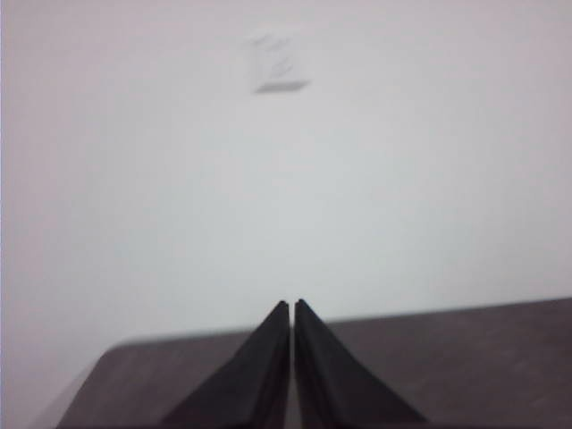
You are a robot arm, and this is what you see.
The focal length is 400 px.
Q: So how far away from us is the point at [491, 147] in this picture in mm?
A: 764 mm
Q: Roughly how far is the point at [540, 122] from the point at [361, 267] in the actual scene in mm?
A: 432 mm
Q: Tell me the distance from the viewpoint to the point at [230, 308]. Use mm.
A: 764 mm
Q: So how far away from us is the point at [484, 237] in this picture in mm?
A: 799 mm
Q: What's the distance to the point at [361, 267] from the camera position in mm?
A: 779 mm
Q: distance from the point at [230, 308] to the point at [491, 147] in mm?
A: 575 mm
